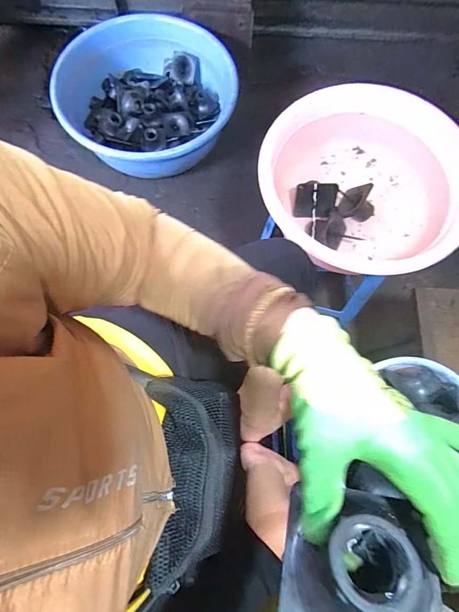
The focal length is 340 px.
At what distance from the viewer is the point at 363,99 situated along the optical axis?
2.601 feet

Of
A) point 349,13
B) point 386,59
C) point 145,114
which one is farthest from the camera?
point 386,59

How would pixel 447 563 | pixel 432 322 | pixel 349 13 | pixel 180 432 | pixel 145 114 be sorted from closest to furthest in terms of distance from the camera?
pixel 447 563 → pixel 180 432 → pixel 432 322 → pixel 145 114 → pixel 349 13

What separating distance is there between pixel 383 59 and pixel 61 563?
6.938 feet

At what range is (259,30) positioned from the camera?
161.8 centimetres

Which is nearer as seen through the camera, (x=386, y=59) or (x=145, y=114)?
(x=145, y=114)

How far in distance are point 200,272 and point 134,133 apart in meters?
1.204

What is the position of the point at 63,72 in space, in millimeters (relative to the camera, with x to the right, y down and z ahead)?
(-601, -840, 1294)

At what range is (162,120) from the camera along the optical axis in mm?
1330

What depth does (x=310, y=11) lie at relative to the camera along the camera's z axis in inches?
60.12

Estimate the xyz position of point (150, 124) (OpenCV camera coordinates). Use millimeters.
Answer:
(-292, -664, 1305)

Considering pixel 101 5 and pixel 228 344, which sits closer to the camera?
pixel 228 344

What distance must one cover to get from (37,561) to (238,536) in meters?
0.376

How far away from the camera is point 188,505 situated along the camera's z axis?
30.3 centimetres

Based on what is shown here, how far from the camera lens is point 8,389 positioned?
0.136 metres

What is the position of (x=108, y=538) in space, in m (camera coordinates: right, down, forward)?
(-0.071, 0.137, 0.193)

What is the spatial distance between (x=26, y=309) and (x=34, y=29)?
6.806 ft

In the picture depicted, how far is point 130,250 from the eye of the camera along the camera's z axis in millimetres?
270

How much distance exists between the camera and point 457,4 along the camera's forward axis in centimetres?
147.3

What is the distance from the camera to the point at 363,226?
2.578 ft

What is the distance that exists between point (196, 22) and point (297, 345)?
158.2 cm

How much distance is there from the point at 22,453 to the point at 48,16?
211.0cm

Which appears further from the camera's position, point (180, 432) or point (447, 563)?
point (180, 432)
